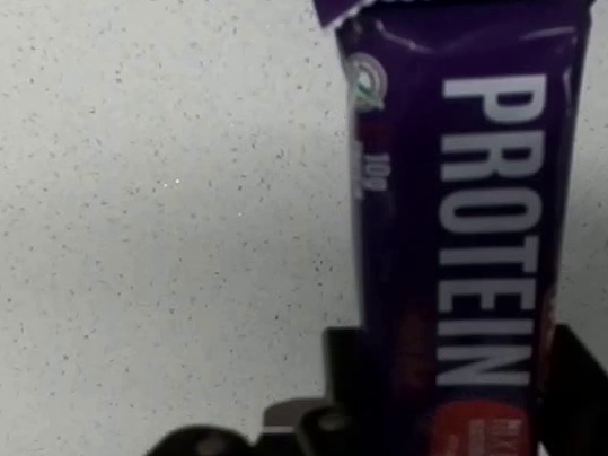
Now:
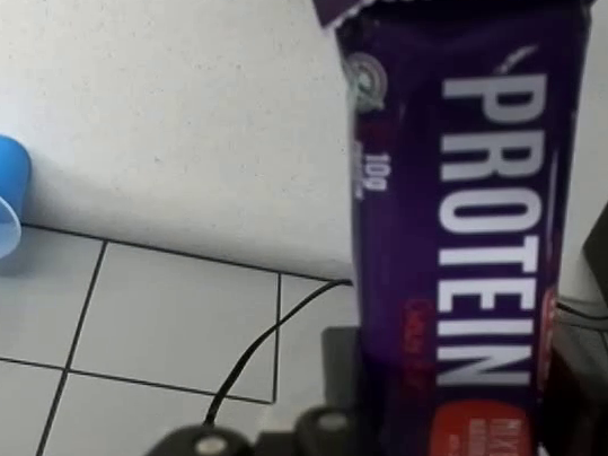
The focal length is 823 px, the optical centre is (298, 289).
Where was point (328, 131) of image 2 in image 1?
out of view
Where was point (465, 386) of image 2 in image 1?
moved
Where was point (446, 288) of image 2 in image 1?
moved
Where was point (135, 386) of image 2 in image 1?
out of view
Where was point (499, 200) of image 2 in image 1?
moved
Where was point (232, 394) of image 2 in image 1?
out of view
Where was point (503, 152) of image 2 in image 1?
moved
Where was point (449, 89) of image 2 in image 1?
moved
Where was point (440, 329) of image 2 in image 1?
moved
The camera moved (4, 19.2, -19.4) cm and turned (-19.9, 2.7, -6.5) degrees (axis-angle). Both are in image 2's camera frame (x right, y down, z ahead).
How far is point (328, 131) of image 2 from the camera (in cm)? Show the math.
In image 1: out of view, so can't triangulate
Depth ≈ 84.2 cm
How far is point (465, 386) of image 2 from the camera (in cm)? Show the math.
In image 1: it moved, so can't triangulate
Depth ≈ 14.3 cm
